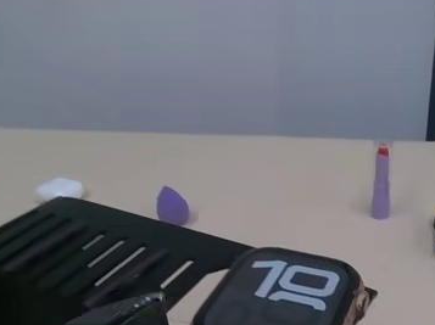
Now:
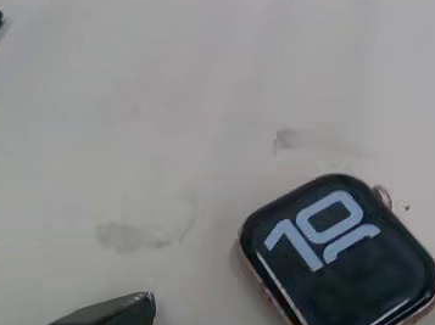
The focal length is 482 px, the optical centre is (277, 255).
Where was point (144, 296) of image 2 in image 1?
on the gripper
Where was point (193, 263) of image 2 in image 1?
out of view
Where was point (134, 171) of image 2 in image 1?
out of view
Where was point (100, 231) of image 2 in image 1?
out of view
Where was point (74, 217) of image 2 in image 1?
out of view
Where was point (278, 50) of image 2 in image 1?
out of view
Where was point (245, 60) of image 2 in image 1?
out of view
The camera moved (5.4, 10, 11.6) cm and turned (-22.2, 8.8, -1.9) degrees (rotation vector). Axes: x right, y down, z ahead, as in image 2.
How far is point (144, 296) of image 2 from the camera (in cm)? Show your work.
In image 1: it moves with the camera, so can't triangulate
Depth by eye ≈ 9.9 cm
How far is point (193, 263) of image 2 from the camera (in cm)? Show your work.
In image 1: out of view, so can't triangulate
Depth by eye ≈ 11.0 cm
